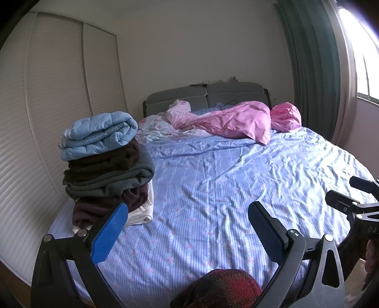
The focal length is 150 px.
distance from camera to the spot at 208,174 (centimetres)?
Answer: 59.5cm.
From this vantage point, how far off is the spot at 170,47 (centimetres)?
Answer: 179.2cm.
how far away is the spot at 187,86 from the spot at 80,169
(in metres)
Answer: 2.092m.
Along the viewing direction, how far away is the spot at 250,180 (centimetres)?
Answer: 51.6cm.
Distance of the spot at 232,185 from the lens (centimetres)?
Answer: 51.3cm.
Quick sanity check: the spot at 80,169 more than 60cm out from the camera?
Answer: No.
